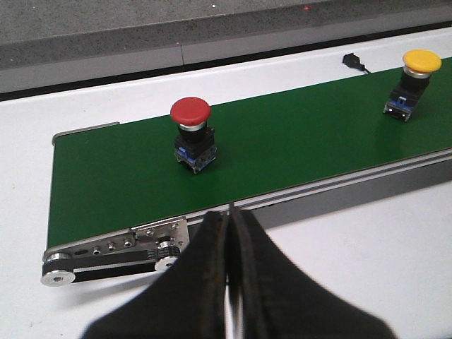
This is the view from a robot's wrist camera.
Edge to edge, the red button @ (188,111) spans 36 mm.
Comparing the green conveyor belt with the red button @ (188,111), the object at greater depth is the green conveyor belt.
